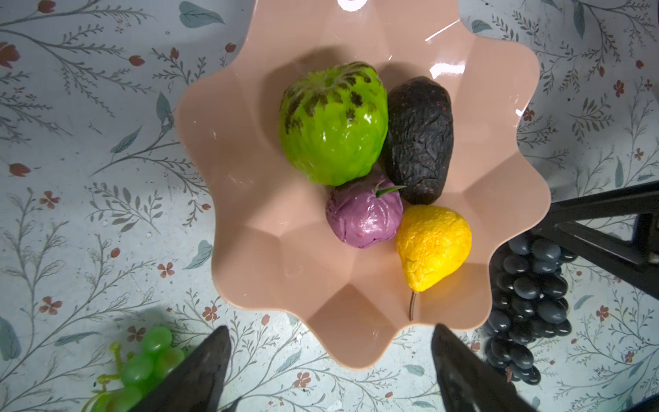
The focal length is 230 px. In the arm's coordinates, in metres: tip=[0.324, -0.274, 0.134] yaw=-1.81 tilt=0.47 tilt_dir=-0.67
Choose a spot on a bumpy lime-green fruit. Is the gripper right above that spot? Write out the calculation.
Bumpy lime-green fruit: pixel (333, 110)
Where the gripper would land: (306, 271)
Error right in the image: about 0.010 m
Error up in the image: about 0.098 m
Image right, in the arm's axes = (cos(yaw), sin(yaw)) = (cos(-1.81), sin(-1.81)) = (-0.237, -0.972)
Image up, in the arm's axes = (-sin(yaw), cos(yaw)) = (0.972, -0.237)
Move = error right * image right + error up * image up = 0.010 * (-0.237, -0.972) + 0.098 * (0.972, -0.237) = (0.093, -0.033) m
Target = tip + move = (0.324, -0.274) + (0.093, -0.033) = (0.417, -0.307) m
Distance to move = sqrt(0.093^2 + (-0.033)^2) = 0.099 m
Lined up (within 0.02 m)? 0.099 >= 0.02, so no
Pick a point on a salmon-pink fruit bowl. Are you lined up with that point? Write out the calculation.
Salmon-pink fruit bowl: pixel (285, 265)
Where the gripper would land: (306, 271)
Error right in the image: about -0.016 m
Error up in the image: about 0.006 m
Image right, in the arm's axes = (cos(yaw), sin(yaw)) = (cos(-1.81), sin(-1.81)) = (-0.237, -0.972)
Image up, in the arm's axes = (-sin(yaw), cos(yaw)) = (0.972, -0.237)
Move = error right * image right + error up * image up = -0.016 * (-0.237, -0.972) + 0.006 * (0.972, -0.237) = (0.010, 0.014) m
Target = tip + move = (0.324, -0.274) + (0.010, 0.014) = (0.334, -0.260) m
Distance to move = sqrt(0.010^2 + 0.014^2) = 0.017 m
Lined up (within 0.02 m)? 0.017 < 0.02, so yes
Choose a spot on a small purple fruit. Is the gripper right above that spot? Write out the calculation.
Small purple fruit: pixel (365, 205)
Where the gripper would land: (306, 271)
Error right in the image: about 0.038 m
Error up in the image: about 0.048 m
Image right, in the arm's axes = (cos(yaw), sin(yaw)) = (cos(-1.81), sin(-1.81)) = (-0.237, -0.972)
Image up, in the arm's axes = (-sin(yaw), cos(yaw)) = (0.972, -0.237)
Move = error right * image right + error up * image up = 0.038 * (-0.237, -0.972) + 0.048 * (0.972, -0.237) = (0.038, -0.048) m
Target = tip + move = (0.324, -0.274) + (0.038, -0.048) = (0.362, -0.322) m
Distance to move = sqrt(0.038^2 + (-0.048)^2) = 0.061 m
Lined up (within 0.02 m)? 0.061 >= 0.02, so no
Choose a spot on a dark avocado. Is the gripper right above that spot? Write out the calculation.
Dark avocado: pixel (417, 150)
Where the gripper would land: (306, 271)
Error right in the image: about 0.076 m
Error up in the image: about 0.083 m
Image right, in the arm's axes = (cos(yaw), sin(yaw)) = (cos(-1.81), sin(-1.81)) = (-0.237, -0.972)
Image up, in the arm's axes = (-sin(yaw), cos(yaw)) = (0.972, -0.237)
Move = error right * image right + error up * image up = 0.076 * (-0.237, -0.972) + 0.083 * (0.972, -0.237) = (0.063, -0.094) m
Target = tip + move = (0.324, -0.274) + (0.063, -0.094) = (0.387, -0.368) m
Distance to move = sqrt(0.063^2 + (-0.094)^2) = 0.113 m
Lined up (within 0.02 m)? 0.113 >= 0.02, so no
